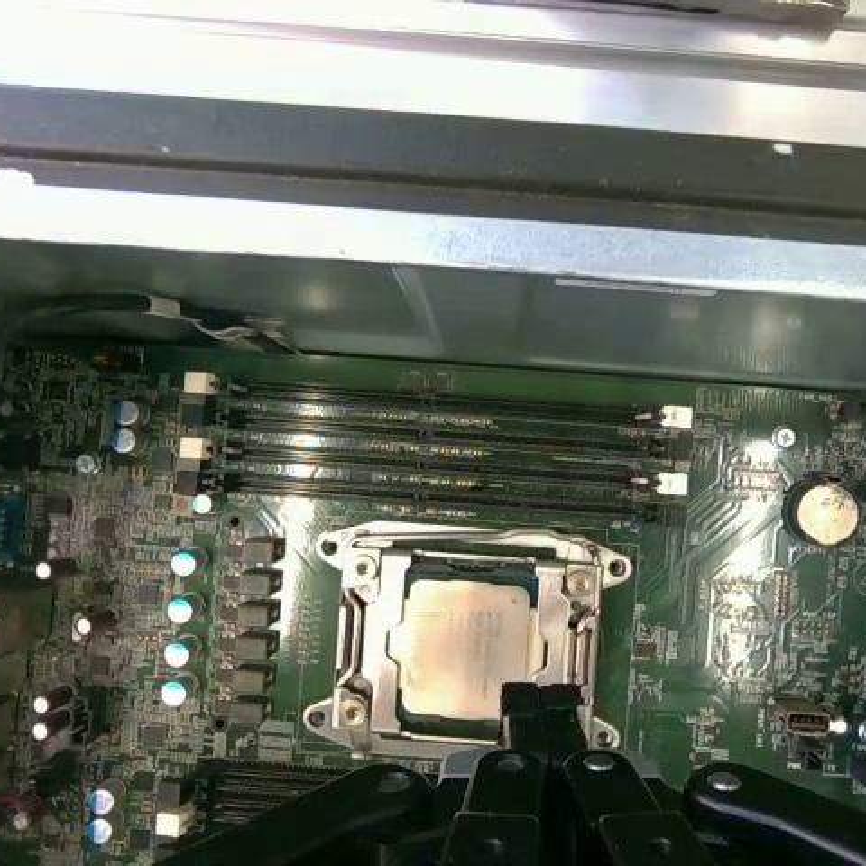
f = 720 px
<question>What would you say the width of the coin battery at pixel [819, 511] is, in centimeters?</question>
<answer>2.4 cm</answer>
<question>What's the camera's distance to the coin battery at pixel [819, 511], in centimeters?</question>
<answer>23.0 cm</answer>
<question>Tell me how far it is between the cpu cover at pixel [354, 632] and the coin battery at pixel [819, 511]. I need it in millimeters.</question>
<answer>155 mm</answer>
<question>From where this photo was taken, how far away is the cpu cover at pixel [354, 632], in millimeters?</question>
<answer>229 mm</answer>
